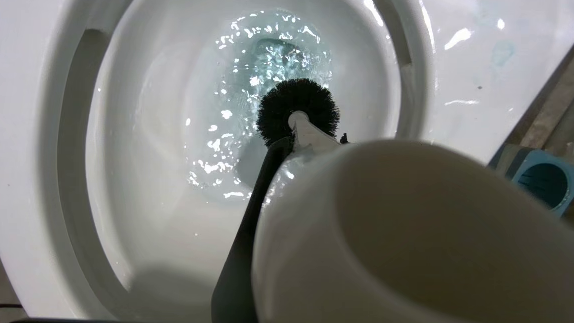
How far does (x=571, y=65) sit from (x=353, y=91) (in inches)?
19.02

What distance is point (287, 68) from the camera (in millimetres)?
395

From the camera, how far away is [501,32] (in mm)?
212

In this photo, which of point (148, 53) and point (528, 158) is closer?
point (148, 53)

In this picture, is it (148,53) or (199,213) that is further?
(199,213)

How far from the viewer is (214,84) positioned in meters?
0.378

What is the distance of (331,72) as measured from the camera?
36.9 centimetres

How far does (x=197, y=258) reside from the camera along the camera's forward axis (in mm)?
363

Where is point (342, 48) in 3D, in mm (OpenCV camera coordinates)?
(58, -119, 340)

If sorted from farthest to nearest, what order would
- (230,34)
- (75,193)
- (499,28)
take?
(230,34) > (75,193) > (499,28)

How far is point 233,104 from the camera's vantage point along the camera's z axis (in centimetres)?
39.4

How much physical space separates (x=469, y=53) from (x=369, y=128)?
113mm

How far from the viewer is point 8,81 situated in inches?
8.72

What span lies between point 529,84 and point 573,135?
493 mm

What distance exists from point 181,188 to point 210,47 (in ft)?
0.536

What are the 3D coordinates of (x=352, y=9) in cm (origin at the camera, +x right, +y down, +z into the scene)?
(5.7, -13.5, 28.6)

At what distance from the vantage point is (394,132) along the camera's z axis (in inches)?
10.98

